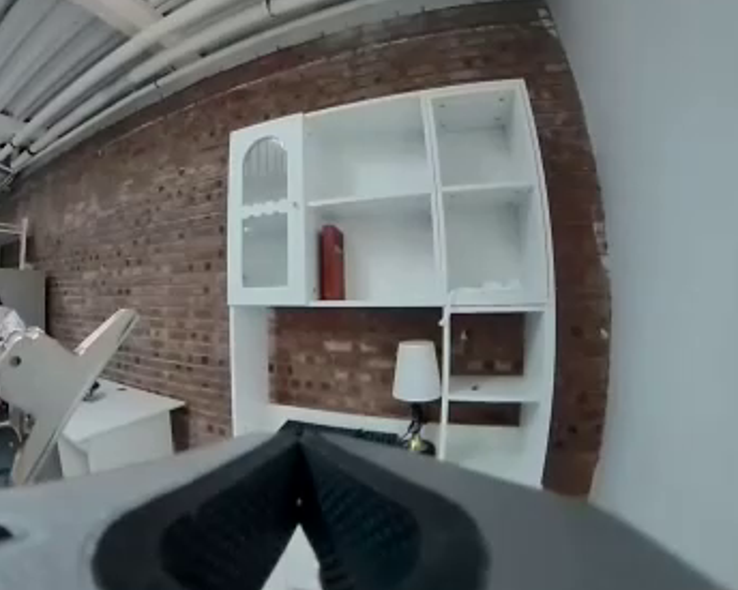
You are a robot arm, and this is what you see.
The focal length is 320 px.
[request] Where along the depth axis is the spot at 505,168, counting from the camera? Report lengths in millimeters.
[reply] About 1081 millimeters.
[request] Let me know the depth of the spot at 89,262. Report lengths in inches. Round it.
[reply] About 66 inches.
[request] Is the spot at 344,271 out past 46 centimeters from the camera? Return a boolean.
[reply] True
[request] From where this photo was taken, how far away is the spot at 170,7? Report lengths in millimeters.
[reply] About 1198 millimeters.
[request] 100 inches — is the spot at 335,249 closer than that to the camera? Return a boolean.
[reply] True
